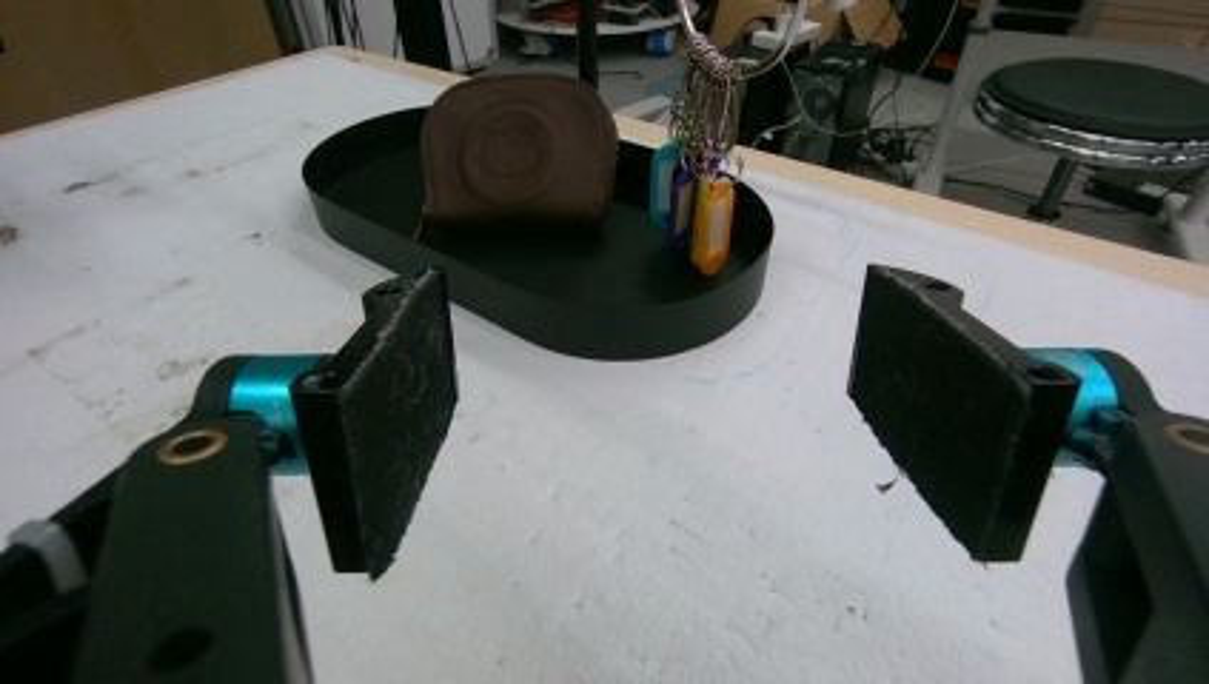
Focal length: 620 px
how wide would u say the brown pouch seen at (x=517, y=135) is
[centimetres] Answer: 10.9
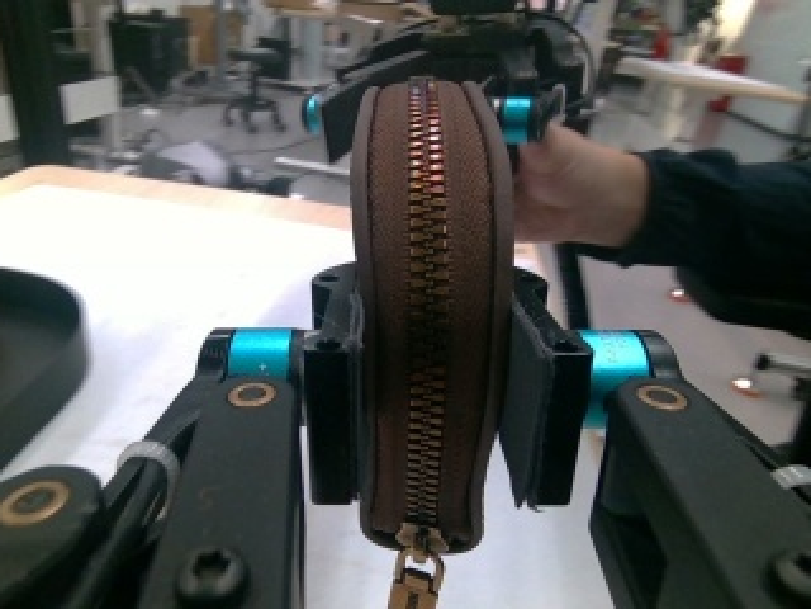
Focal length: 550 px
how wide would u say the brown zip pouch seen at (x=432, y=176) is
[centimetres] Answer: 2.3
